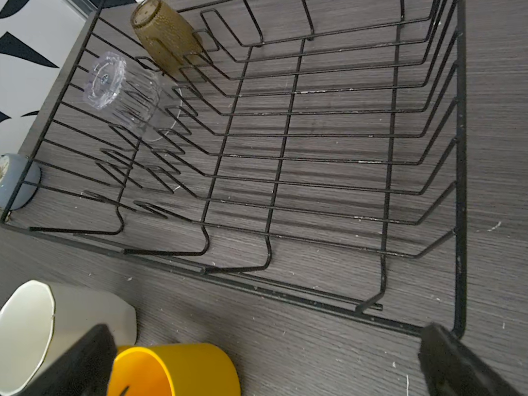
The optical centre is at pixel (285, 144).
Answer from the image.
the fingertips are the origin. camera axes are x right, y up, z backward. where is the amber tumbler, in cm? (-13.8, 20.3, -33.0)
